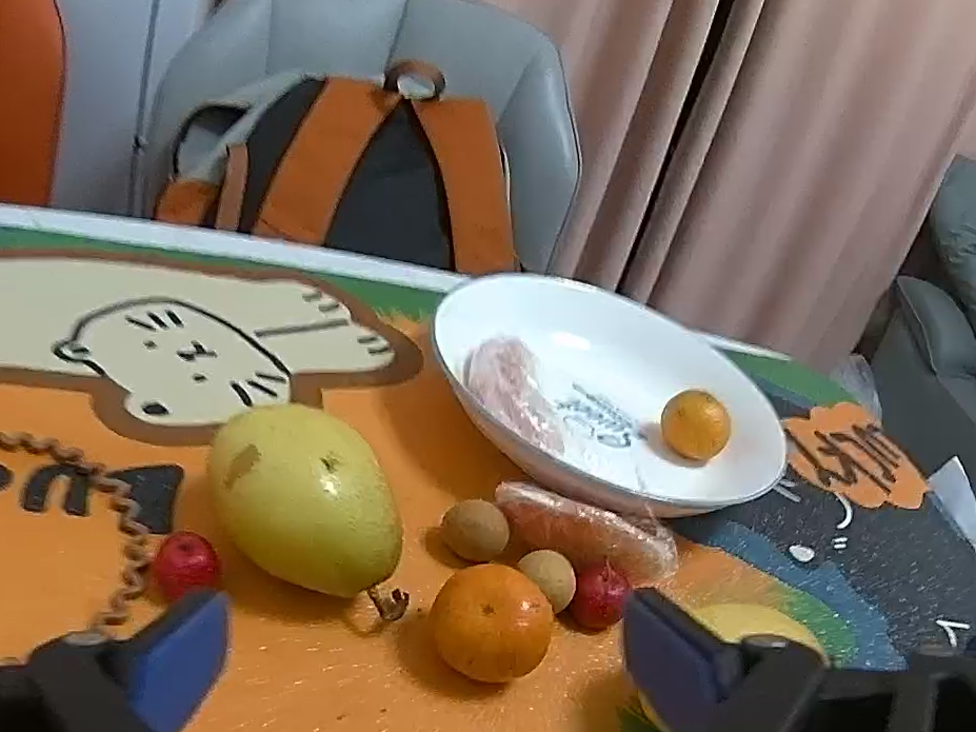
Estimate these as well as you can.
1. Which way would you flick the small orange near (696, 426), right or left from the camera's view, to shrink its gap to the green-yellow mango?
left
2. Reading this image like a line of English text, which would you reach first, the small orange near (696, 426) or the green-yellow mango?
the green-yellow mango
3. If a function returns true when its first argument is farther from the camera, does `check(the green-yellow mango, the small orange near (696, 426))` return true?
no
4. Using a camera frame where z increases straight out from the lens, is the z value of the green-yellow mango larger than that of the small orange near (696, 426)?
no
